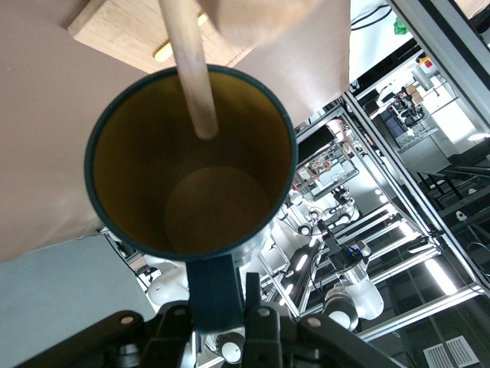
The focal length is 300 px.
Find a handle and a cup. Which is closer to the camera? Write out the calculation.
Handle: at (179, 13), depth ≈ 9.0 cm
Cup: at (191, 199), depth ≈ 20.0 cm
Compare the depths: 9.0 < 20.0
Closer to the camera: handle
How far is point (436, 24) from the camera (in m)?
0.370
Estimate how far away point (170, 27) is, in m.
0.095
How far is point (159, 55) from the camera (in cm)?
46.2
